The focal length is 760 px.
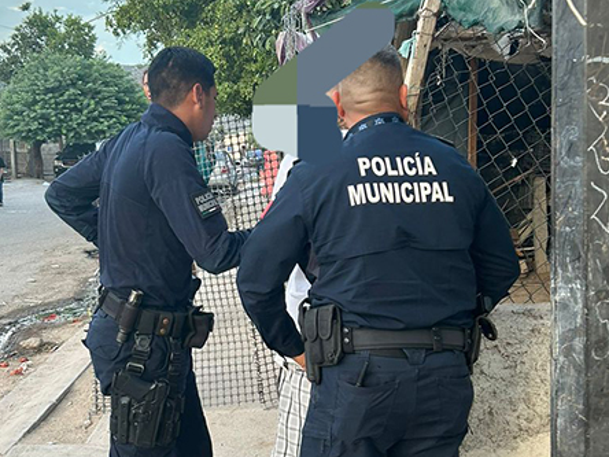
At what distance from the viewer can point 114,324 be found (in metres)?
2.58

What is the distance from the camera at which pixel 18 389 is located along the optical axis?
5387mm

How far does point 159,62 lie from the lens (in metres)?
2.65

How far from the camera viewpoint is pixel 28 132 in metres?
34.5

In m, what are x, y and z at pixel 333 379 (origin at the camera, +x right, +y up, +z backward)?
(0.08, -0.41, -2.04)

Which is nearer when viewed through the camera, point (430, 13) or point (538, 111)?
point (430, 13)

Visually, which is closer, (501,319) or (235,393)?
(501,319)

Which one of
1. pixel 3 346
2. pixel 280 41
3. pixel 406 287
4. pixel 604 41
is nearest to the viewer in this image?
pixel 604 41

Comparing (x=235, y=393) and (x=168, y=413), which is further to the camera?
(x=235, y=393)

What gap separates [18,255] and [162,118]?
9.73 metres

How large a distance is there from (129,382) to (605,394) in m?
1.52

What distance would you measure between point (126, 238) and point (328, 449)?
3.33 feet

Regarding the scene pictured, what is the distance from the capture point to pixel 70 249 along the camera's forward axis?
39.9 feet

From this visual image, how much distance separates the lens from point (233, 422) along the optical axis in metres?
4.43

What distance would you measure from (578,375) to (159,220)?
1.45 metres

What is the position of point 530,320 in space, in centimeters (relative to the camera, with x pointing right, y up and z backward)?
(84, -34, -284)

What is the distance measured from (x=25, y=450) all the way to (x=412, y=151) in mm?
2927

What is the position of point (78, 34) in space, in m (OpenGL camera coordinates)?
(-13.11, 11.23, -44.01)

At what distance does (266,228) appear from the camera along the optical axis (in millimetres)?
2083

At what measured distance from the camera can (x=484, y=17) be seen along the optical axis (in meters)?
3.03

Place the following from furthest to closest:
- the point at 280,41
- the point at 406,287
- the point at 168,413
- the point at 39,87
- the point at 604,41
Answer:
the point at 39,87 > the point at 280,41 > the point at 168,413 > the point at 406,287 > the point at 604,41

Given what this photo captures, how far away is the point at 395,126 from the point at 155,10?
54.6 feet

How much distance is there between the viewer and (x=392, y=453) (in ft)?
6.95
